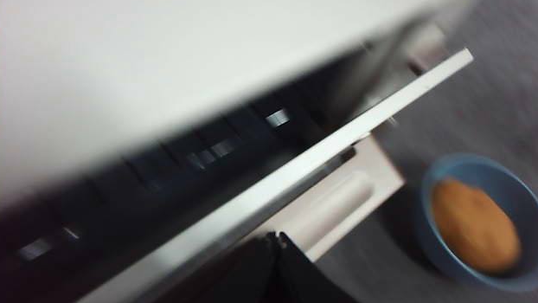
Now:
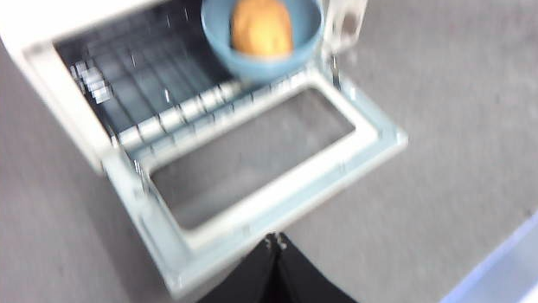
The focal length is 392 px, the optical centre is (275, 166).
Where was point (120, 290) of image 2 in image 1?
out of view
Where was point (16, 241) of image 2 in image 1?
out of view
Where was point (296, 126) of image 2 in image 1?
hidden
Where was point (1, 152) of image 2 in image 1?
out of view
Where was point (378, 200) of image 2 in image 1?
out of view
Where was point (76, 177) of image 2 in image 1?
out of view
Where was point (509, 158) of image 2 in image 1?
out of view
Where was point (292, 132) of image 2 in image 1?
hidden
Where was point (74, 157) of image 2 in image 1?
out of view
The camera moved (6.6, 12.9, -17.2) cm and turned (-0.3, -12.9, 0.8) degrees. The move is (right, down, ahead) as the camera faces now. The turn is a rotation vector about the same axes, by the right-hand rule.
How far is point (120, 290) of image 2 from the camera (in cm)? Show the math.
Same point in image 1: out of view, so can't triangulate
Estimated depth ≈ 38.8 cm
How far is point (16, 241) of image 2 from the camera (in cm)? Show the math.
Same point in image 1: out of view, so can't triangulate
Estimated depth ≈ 41.1 cm
